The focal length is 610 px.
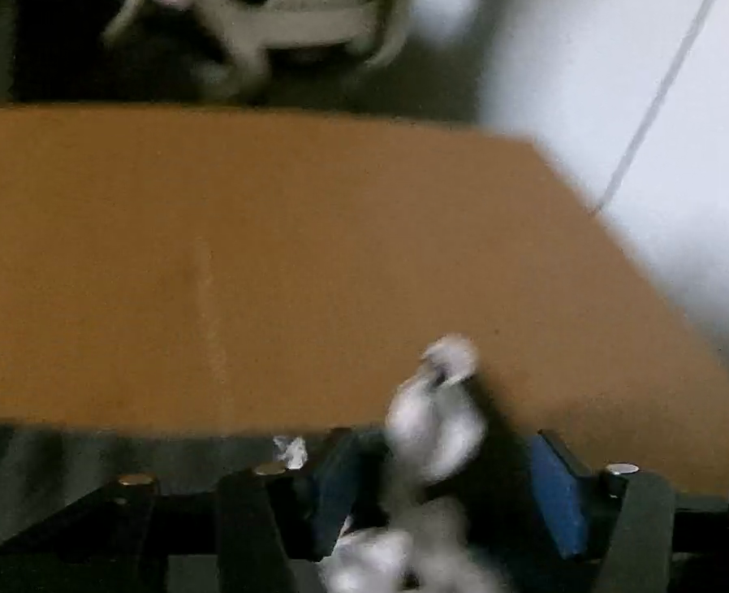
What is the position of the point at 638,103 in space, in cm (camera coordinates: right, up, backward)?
(37.8, 27.4, -76.1)

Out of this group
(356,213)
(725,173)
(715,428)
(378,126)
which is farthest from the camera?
(725,173)

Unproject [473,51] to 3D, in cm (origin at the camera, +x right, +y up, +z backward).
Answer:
(20.7, 48.8, -112.6)

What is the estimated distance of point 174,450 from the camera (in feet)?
0.611

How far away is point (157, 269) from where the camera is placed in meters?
0.255

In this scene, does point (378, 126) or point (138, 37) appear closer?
point (378, 126)

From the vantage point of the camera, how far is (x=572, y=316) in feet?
0.989

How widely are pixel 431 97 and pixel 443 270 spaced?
107.7 cm

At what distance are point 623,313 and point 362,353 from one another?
0.518 feet

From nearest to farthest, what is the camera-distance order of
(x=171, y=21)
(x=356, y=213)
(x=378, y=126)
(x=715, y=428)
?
(x=715, y=428), (x=356, y=213), (x=378, y=126), (x=171, y=21)

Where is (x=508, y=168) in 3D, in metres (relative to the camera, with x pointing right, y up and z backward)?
(0.098, 0.088, -0.403)

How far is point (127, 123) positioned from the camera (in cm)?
32.9

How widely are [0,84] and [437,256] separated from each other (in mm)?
1167

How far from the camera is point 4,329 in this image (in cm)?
21.0

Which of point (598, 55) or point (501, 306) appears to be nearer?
point (501, 306)

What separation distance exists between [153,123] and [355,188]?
0.424 ft

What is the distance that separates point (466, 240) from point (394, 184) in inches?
2.21

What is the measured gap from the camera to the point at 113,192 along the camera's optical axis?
0.284 m

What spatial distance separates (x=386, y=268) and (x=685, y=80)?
0.621 m

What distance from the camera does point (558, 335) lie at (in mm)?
286

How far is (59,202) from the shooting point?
269 mm

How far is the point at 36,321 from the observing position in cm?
21.7
